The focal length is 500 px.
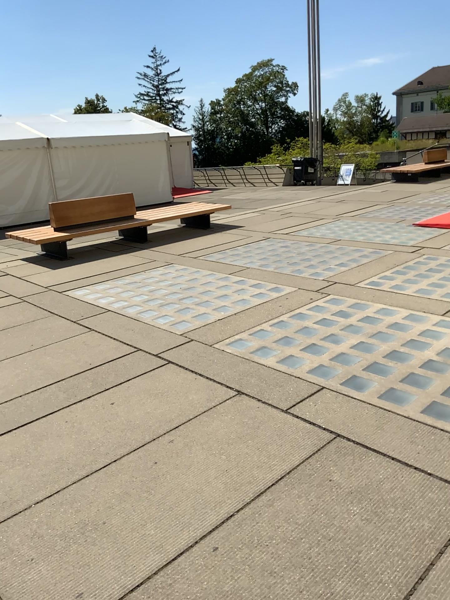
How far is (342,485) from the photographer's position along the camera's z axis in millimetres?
2307

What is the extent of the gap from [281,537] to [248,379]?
1.39 metres

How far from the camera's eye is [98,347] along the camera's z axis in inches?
163

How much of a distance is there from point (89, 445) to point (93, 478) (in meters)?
0.31

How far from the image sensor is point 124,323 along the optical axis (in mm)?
4602

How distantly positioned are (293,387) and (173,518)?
4.20 feet

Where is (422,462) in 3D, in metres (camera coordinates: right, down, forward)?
(0.96, 0.81, 2.41)

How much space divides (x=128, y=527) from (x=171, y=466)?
0.44 metres

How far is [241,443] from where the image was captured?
2684mm

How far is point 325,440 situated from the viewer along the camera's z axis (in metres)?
2.65

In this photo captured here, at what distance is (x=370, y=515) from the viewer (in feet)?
6.91

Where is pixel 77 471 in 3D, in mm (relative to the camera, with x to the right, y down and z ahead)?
(-749, 907, 2545)

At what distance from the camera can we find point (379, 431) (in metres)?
2.65

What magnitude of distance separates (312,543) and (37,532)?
1.16m

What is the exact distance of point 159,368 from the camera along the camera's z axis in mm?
3664

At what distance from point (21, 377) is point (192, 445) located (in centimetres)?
163

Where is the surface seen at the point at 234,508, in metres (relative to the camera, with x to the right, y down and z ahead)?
(0.05, 0.95, 2.20)

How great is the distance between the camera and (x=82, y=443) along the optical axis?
279 centimetres
